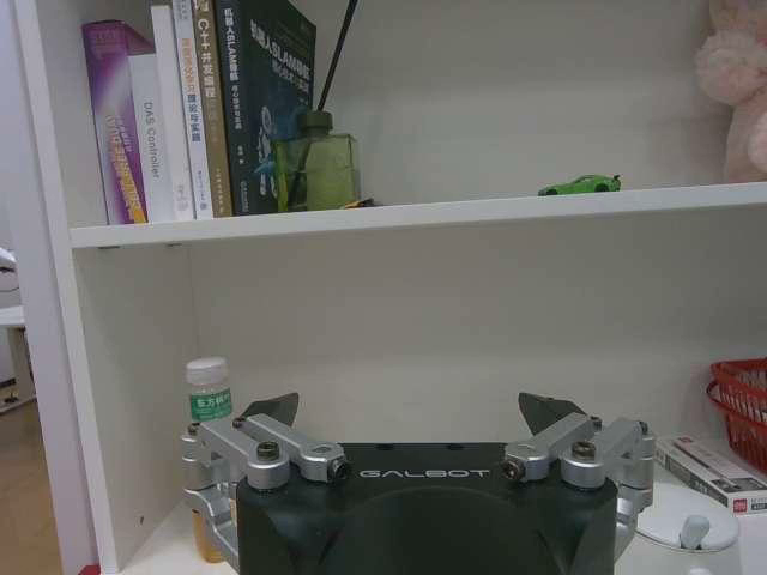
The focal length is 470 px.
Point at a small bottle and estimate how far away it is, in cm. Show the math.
Pixel: (318, 164)
Edge pixels: (276, 163), (358, 158)
Apparent span = sqrt((358 - 276)^2 + (163 - 158)^2) = 82 px
Physical span: about 9.3 cm
Distance = focal length * physical span / apparent span = 470 * 9.3 / 82 = 53.3 cm
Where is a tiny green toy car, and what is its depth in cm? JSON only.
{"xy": [587, 185], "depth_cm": 48.7}
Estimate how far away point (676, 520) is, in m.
0.347
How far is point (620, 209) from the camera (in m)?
0.409
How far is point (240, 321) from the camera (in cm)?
68.2
